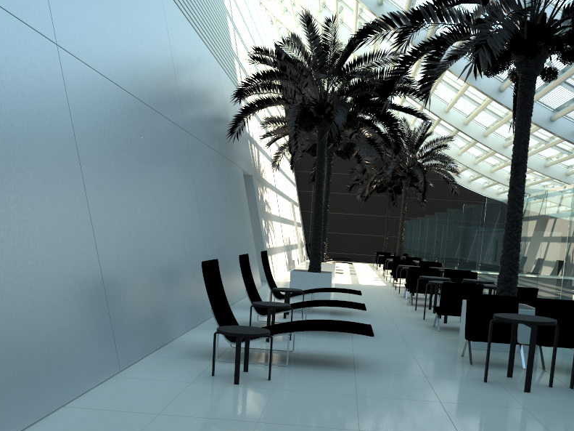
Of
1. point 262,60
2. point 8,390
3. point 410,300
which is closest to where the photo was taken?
point 8,390

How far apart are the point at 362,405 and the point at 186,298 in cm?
452

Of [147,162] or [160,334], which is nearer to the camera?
[160,334]

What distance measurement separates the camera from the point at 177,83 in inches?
460

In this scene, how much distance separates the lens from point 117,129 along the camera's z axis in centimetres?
793

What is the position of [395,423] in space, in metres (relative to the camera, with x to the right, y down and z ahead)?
(0.92, 1.74, 5.12)

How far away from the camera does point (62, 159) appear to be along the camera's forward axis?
6.16m

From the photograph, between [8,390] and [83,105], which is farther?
[83,105]

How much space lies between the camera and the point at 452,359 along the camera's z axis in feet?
27.0

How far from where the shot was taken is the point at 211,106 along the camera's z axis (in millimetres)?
14718

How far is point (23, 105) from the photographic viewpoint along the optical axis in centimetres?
560

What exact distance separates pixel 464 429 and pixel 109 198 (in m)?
4.49

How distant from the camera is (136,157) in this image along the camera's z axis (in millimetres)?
8463

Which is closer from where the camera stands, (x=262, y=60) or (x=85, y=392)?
(x=85, y=392)

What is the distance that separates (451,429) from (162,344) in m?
4.18

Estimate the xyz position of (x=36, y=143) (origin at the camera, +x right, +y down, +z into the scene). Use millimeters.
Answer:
(-2150, -597, 5687)

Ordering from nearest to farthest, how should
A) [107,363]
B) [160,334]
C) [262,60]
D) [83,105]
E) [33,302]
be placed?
[33,302] < [107,363] < [83,105] < [160,334] < [262,60]

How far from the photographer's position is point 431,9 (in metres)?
9.88

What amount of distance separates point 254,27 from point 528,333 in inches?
880

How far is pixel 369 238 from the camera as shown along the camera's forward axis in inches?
1575

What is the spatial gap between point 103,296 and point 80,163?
135 cm

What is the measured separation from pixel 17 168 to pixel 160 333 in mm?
3337

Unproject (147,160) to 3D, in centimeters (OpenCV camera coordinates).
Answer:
(-189, -72, 892)
